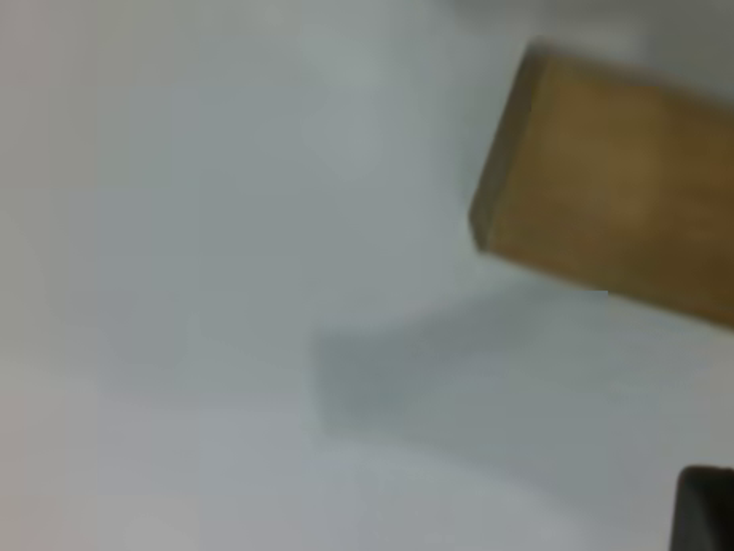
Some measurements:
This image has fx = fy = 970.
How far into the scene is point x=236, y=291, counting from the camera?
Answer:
around 18 cm
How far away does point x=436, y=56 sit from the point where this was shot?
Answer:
around 16 cm
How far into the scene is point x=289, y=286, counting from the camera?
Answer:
around 18 cm
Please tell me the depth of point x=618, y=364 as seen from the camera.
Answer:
around 18 cm
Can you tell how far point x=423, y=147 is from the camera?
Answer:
around 17 cm
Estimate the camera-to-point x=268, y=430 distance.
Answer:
around 19 cm
